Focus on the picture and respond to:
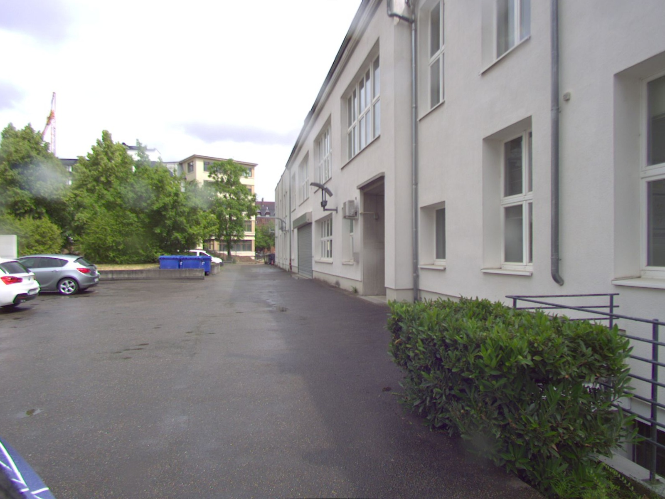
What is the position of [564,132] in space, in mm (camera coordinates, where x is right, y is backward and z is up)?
(3215, -5723, 1580)

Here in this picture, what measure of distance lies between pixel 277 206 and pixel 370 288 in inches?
1256

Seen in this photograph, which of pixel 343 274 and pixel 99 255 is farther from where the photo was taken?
pixel 99 255

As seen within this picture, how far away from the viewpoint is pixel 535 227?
20.5 ft

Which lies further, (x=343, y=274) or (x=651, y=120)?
(x=343, y=274)

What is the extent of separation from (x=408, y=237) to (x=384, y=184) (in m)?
1.89

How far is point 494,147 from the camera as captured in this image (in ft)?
25.3

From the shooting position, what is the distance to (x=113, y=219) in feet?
94.4

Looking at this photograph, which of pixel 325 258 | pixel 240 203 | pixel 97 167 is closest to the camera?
pixel 325 258

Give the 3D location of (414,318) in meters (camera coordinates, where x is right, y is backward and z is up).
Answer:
(1.80, -9.06, -1.46)

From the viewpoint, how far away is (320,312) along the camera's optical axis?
410 inches

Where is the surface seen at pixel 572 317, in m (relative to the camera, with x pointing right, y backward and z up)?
(3.26, -5.61, -0.90)

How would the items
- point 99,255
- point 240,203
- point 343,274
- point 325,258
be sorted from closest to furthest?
point 343,274, point 325,258, point 99,255, point 240,203

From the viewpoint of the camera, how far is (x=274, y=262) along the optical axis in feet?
174

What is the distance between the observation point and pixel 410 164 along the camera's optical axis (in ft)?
34.7

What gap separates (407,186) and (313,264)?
517 inches

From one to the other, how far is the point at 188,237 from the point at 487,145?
95.0 ft

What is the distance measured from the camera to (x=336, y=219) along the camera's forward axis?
674 inches

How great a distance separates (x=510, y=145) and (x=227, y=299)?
32.4 feet

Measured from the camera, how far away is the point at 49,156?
41.7 meters

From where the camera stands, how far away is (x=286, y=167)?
3422 centimetres

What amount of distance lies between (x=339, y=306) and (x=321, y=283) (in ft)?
28.3

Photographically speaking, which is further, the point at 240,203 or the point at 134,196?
the point at 240,203
